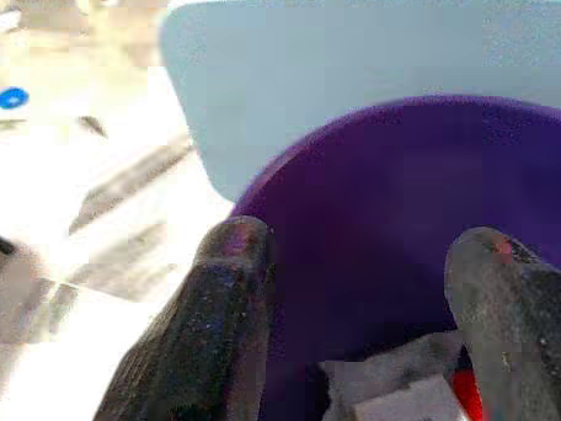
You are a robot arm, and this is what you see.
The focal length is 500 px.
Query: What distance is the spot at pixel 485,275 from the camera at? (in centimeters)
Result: 8.3
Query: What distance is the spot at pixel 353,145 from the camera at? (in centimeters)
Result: 31.9
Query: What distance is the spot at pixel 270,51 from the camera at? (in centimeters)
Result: 35.6
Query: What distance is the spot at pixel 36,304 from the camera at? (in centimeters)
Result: 97.4
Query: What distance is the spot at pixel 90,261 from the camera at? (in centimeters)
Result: 101.5
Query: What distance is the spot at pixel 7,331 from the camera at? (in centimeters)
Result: 94.9
